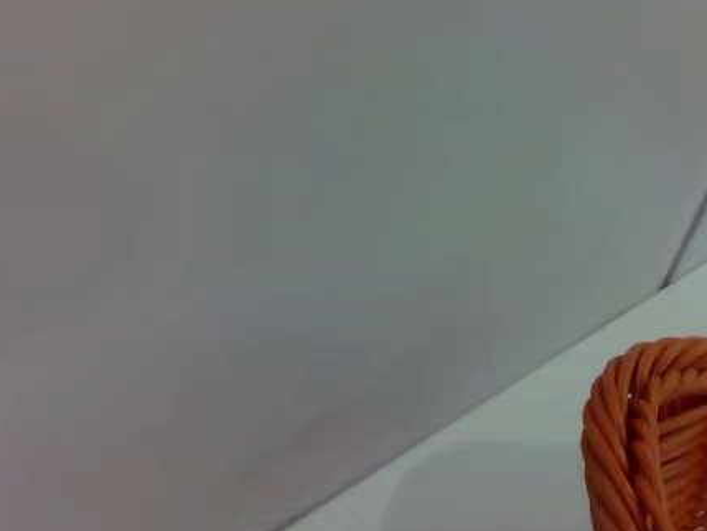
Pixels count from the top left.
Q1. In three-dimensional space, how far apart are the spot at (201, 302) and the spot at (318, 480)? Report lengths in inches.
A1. 4.2

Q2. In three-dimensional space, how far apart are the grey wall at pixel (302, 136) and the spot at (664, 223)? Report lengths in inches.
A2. 7.5

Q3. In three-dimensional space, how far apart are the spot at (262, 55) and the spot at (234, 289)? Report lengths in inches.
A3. 2.1

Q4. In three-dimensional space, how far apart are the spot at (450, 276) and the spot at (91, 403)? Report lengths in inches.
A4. 3.9

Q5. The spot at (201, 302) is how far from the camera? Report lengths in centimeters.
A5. 19.6

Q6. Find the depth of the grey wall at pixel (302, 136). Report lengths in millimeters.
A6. 183

